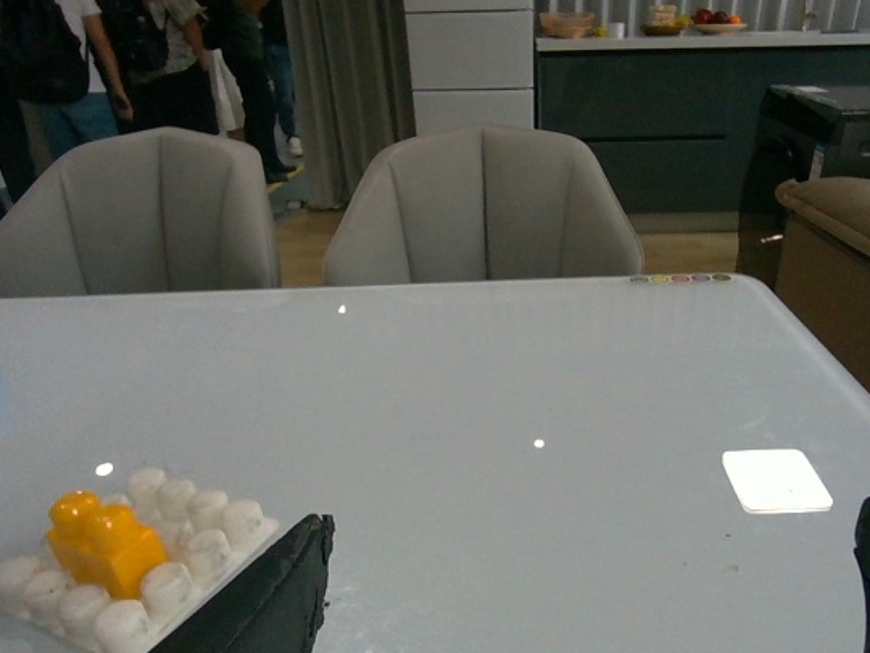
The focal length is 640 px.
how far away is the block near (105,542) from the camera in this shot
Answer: Approx. 0.381 metres
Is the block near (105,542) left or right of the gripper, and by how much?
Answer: 0.253 metres left
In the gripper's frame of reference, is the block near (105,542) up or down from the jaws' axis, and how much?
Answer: 0.208 metres down
